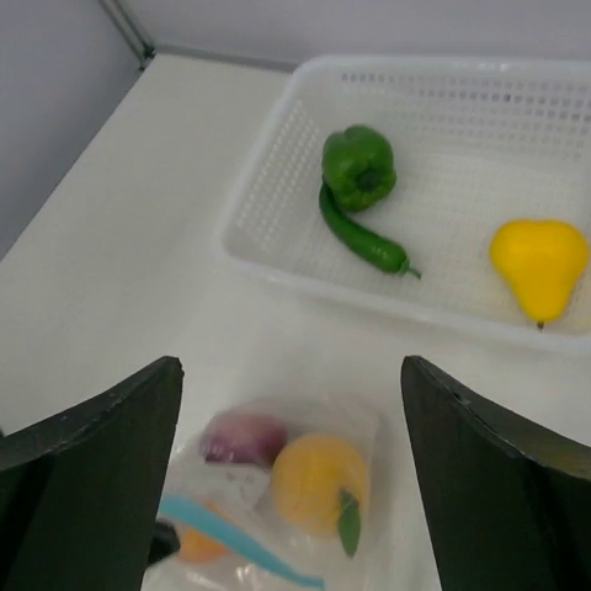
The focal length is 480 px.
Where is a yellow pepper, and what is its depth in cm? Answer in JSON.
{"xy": [539, 261], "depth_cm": 39.4}
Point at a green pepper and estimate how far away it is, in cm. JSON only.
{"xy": [358, 166], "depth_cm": 48.6}
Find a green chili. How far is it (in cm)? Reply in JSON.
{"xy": [363, 240], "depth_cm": 48.6}
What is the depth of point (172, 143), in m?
0.69
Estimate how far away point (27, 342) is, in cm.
60.9
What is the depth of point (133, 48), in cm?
83.0
